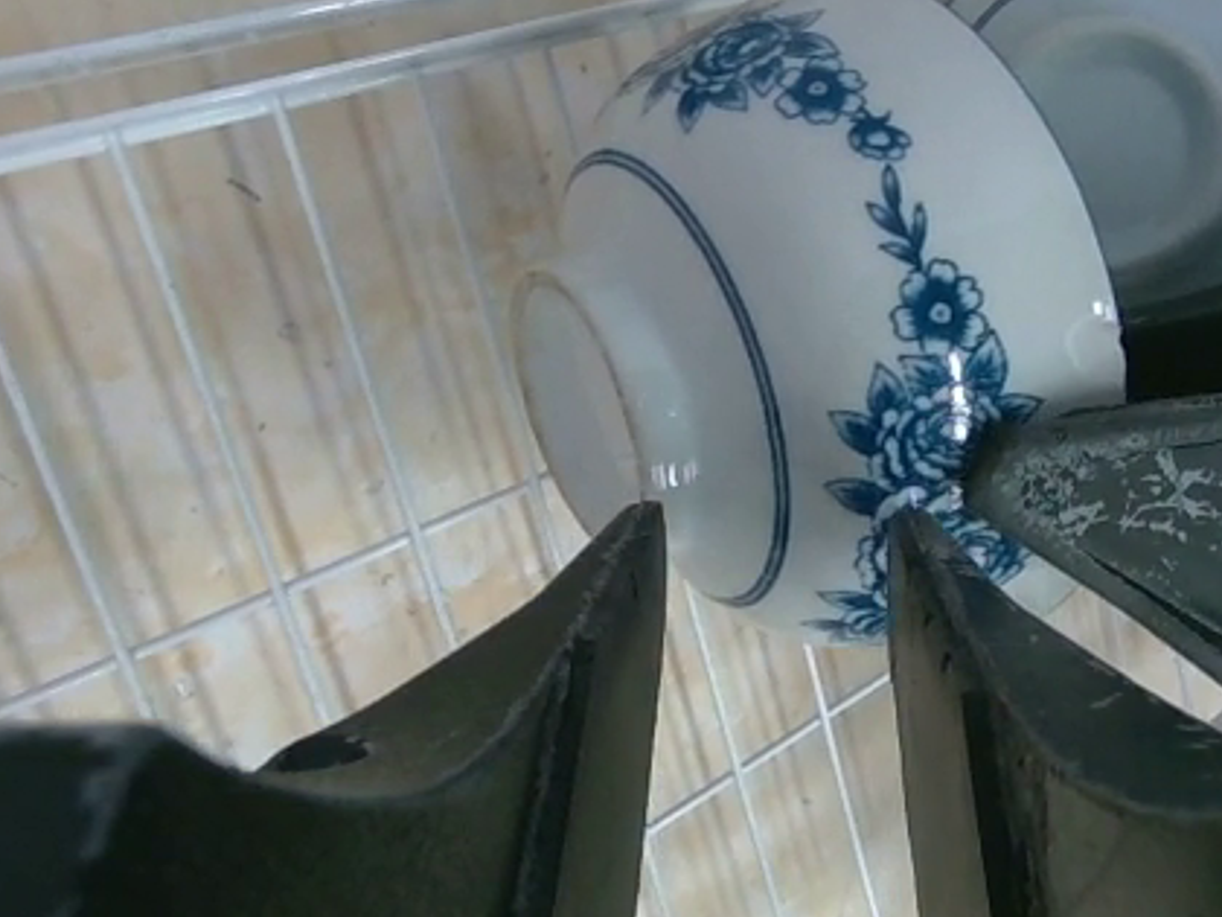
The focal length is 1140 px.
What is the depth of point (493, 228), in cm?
26.6
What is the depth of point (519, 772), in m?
0.07
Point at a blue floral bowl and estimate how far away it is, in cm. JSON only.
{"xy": [830, 263], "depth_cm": 14.6}
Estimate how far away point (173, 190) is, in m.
0.23
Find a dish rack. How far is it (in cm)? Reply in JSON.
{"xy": [184, 464], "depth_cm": 23.3}
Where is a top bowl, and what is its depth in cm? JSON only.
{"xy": [1217, 59], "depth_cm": 20.5}
